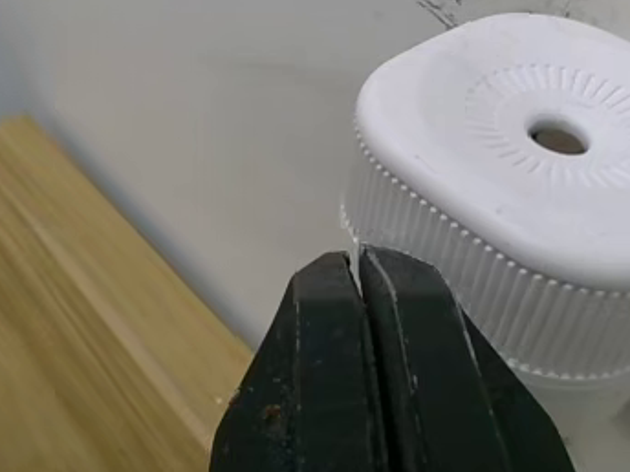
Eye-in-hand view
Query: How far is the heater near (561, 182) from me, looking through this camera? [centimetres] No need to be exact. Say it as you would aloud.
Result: ten centimetres
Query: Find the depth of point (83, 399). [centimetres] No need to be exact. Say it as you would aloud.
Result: thirty-eight centimetres
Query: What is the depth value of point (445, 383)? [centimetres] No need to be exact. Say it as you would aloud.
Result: seven centimetres
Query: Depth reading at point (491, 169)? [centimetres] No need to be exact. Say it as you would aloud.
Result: ten centimetres
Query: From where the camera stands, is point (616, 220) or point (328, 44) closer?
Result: point (616, 220)
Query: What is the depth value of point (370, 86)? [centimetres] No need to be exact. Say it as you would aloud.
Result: eleven centimetres
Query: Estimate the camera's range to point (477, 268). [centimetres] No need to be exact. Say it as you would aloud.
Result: nine centimetres
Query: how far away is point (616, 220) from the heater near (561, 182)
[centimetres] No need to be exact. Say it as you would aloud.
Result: one centimetre
